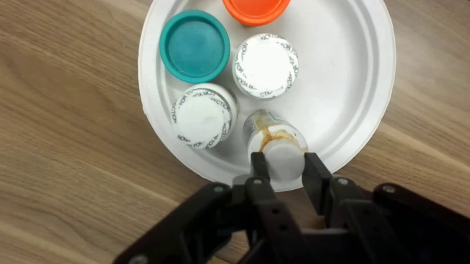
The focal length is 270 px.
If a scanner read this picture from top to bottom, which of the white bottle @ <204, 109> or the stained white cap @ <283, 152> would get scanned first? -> the white bottle
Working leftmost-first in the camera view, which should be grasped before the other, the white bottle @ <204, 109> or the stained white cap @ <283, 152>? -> the white bottle
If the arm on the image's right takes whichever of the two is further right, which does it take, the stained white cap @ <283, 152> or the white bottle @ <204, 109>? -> the stained white cap
